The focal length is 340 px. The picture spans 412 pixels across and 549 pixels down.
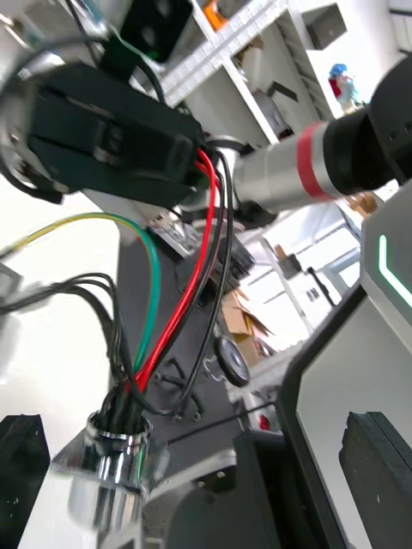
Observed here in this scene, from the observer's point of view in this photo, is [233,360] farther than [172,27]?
Yes

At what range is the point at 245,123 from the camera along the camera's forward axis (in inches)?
109.33

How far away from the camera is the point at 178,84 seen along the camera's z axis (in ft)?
7.187

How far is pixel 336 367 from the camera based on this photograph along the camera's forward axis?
21.4cm

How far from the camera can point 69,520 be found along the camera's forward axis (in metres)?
0.398

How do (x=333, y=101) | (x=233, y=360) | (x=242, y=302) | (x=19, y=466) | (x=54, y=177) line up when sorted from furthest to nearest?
1. (x=242, y=302)
2. (x=333, y=101)
3. (x=233, y=360)
4. (x=54, y=177)
5. (x=19, y=466)

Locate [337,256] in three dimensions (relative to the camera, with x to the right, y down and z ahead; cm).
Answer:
(140.0, -17.0, 349.8)

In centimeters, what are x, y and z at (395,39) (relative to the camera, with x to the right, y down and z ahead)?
(139.9, -171.0, 242.6)

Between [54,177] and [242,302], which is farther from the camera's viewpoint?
[242,302]

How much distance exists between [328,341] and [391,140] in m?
0.190

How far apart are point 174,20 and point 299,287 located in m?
3.267

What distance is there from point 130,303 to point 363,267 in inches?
74.89

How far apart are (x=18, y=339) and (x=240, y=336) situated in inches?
101.97

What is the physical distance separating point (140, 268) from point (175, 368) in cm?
73.7

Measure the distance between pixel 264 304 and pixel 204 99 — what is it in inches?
78.75

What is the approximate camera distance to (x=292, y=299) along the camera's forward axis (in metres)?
3.162

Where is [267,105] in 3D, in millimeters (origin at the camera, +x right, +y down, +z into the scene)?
(497, -1304, 2590)

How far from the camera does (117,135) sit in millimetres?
194

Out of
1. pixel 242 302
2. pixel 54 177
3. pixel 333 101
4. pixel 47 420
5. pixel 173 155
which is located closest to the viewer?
pixel 54 177

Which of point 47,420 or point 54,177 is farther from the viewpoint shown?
point 47,420

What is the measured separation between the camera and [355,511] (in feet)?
0.586

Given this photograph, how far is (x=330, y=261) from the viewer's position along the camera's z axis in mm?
3511

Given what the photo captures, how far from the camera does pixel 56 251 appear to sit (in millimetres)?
660
